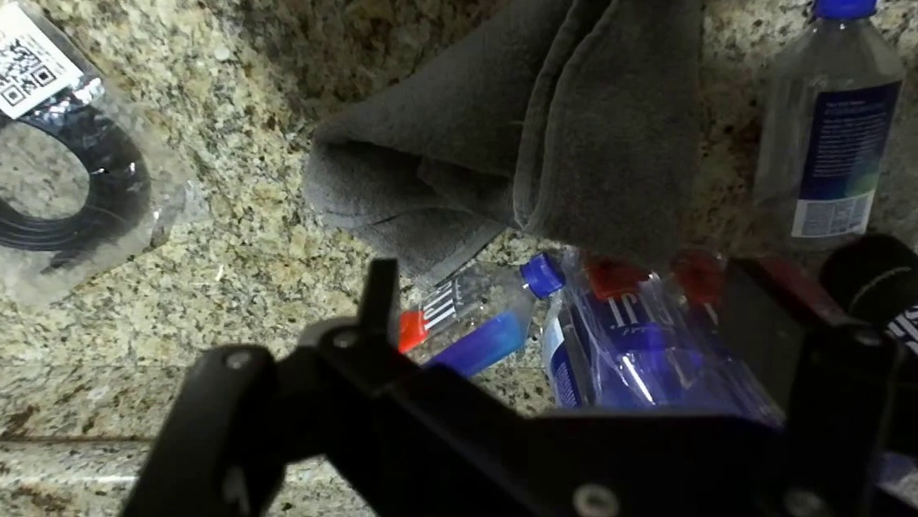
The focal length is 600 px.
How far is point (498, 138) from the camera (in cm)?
33.6
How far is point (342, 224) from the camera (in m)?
0.418
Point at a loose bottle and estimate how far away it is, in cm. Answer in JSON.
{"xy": [482, 313], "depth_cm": 46.8}
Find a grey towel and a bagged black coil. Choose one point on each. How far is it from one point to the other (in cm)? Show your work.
Grey towel: pixel (613, 135), depth: about 32.9 cm
Bagged black coil: pixel (34, 168), depth: about 41.3 cm
Difference across the image: about 37.8 cm
Depth difference = 41.3 - 32.9 = 8.4 cm
Total distance = sqrt(difference across the image^2 + depth difference^2) = sqrt(37.8^2 + 8.4^2) = 38.7 cm
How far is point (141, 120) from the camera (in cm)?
39.5
